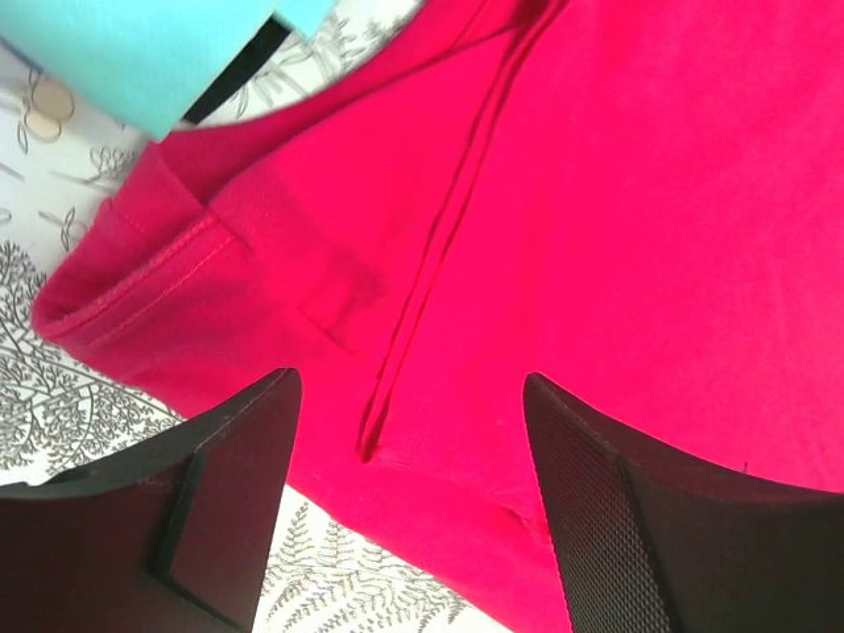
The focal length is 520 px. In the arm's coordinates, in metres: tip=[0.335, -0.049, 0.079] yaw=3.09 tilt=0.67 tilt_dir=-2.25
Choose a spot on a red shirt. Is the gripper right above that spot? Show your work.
Red shirt: pixel (582, 191)
Going straight down, the gripper lands at: (347, 323)
Offset right in the image: about 0.103 m
Offset up in the image: about 0.045 m
Image right, in the arm's axes = (cos(yaw), sin(yaw)) = (cos(3.09), sin(3.09)) = (-0.999, 0.052)
Image up, in the arm's axes = (-sin(yaw), cos(yaw)) = (-0.052, -0.999)
Move = offset right * image right + offset up * image up = 0.103 * (-0.999, 0.052) + 0.045 * (-0.052, -0.999) = (-0.105, -0.040) m
New position = tip + move = (0.335, -0.049) + (-0.105, -0.040) = (0.230, -0.089) m
Length of the move = sqrt((-0.105)^2 + (-0.040)^2) = 0.112 m
Lined up (within 0.02 m)? 0.112 >= 0.02, so no
